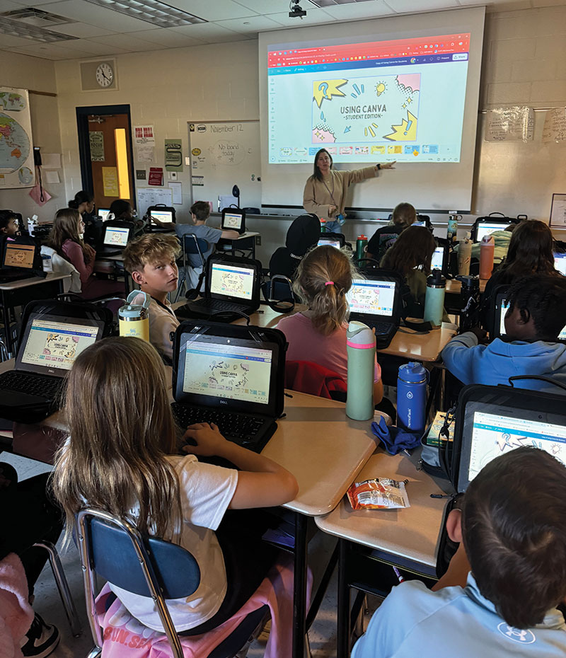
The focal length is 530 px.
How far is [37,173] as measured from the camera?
7793 millimetres

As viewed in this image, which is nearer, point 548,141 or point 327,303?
point 327,303

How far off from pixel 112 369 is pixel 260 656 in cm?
115

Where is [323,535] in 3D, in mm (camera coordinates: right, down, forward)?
(163, 826, 2141)

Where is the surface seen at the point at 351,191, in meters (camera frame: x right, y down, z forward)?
(0.81, -1.61, 6.25)

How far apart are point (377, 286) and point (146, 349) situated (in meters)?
1.83

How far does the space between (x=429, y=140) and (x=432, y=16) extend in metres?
1.17

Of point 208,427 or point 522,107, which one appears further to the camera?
point 522,107

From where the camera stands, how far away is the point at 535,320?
1.80m

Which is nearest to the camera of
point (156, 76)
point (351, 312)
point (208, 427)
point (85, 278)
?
point (208, 427)

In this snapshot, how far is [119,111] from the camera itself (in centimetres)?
757

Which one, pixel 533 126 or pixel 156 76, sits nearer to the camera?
pixel 533 126

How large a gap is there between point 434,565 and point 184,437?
2.29 feet

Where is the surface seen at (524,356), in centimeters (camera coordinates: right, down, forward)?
(76, 9, 167)

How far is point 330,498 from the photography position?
1.28 m

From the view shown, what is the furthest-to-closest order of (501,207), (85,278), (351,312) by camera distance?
(501,207) > (85,278) > (351,312)

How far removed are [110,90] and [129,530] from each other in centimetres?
787

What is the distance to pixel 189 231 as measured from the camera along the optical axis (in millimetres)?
5484

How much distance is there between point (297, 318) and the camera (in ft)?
6.86

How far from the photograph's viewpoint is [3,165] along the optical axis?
23.7ft

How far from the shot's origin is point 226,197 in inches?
280

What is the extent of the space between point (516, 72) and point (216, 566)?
18.5 ft

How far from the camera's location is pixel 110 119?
7836mm
